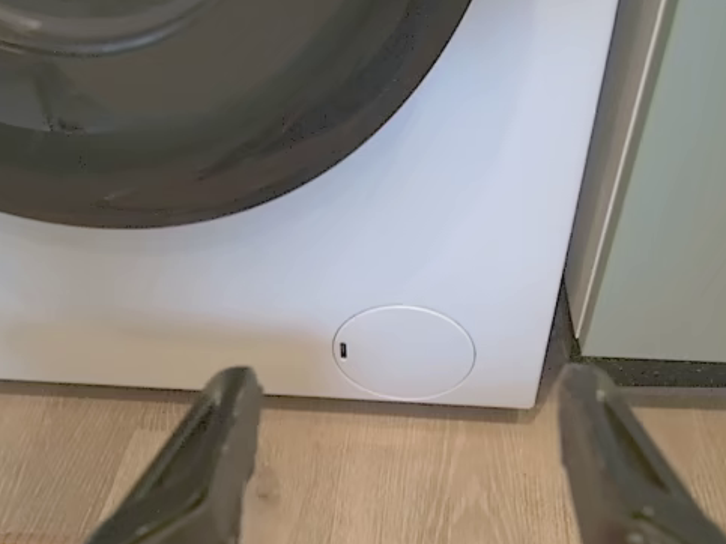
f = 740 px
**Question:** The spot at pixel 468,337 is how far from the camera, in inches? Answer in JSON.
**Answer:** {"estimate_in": 22.5}

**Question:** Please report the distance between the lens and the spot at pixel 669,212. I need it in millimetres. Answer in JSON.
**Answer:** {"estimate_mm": 493}

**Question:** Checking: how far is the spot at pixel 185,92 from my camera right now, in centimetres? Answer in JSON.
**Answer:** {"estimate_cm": 42.1}

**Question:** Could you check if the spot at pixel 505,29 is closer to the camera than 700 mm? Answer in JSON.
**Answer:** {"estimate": true}

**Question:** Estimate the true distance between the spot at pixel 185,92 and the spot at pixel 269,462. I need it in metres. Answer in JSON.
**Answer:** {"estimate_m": 0.335}

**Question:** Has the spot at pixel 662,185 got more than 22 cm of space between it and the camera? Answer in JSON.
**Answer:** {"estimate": true}

